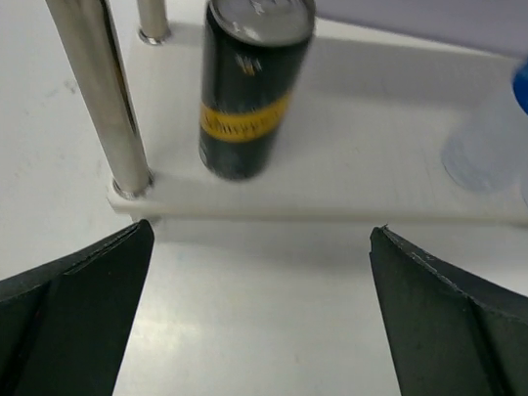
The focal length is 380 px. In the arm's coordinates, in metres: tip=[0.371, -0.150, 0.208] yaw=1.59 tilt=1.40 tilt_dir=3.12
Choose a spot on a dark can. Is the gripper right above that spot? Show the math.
Dark can: pixel (260, 19)
Spot straight below the gripper: (221, 322)
Error right in the picture ≈ -0.006 m (measured parallel to the ground, though from here the point appears right of the landing spot)
Error up in the picture ≈ 0.101 m
Picture right, in the arm's axes = (cos(yaw), sin(yaw)) = (cos(1.59), sin(1.59)) = (-0.019, 1.000)
Picture up, in the arm's axes = (-sin(yaw), cos(yaw)) = (-1.000, -0.019)
Move = error right × picture right + error up × picture up = -0.006 × (-0.019, 1.000) + 0.101 × (-1.000, -0.019) = (-0.101, -0.008) m
Target = tip + move = (0.371, -0.150) + (-0.101, -0.008) = (0.270, -0.158) m
Length of the move = √((-0.101)² + (-0.008)²) = 0.101 m
Lined up (within 0.02 m)? 0.101 ≥ 0.02, so no
